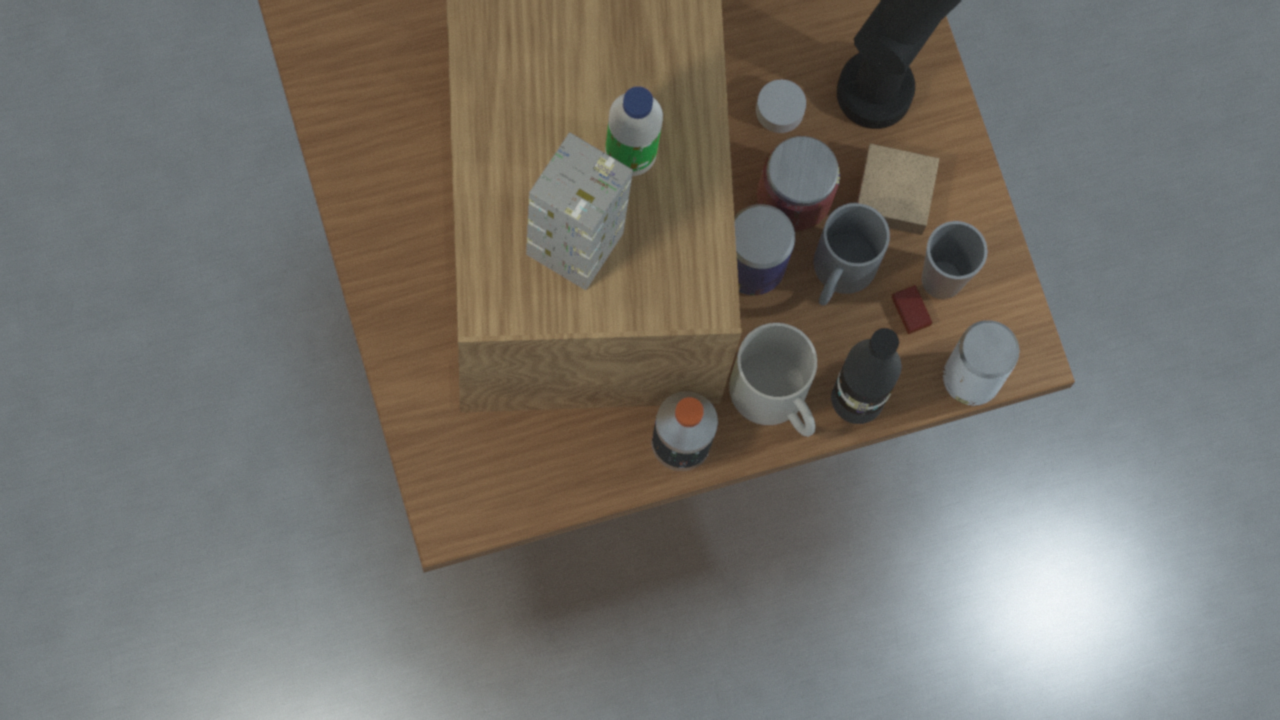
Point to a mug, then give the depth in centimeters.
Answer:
(850, 249), 336.7 centimeters

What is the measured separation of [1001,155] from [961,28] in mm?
192

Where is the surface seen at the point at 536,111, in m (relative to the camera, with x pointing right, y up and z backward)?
(-0.108, 0.258, -3.094)

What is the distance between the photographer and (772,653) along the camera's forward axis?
3880 millimetres

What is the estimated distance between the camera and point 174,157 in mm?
4019

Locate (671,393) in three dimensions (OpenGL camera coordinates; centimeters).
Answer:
(3.5, -3.7, -326.1)

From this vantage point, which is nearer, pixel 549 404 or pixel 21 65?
pixel 549 404

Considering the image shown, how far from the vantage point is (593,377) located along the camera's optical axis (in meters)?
3.180

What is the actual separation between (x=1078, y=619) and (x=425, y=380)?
1.066m

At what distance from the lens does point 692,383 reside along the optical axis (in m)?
3.224

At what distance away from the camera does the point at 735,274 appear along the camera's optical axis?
3058 mm

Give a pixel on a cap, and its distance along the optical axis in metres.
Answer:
(780, 106), 3.384 metres

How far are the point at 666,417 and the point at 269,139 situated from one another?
3.466 ft

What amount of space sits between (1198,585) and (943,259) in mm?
807

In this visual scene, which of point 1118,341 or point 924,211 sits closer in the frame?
point 924,211

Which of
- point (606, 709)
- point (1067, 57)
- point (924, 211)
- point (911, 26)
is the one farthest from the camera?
point (1067, 57)

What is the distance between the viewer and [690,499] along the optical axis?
3929 millimetres

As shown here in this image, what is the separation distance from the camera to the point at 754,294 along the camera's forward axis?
3.342m

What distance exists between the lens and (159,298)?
3965 millimetres
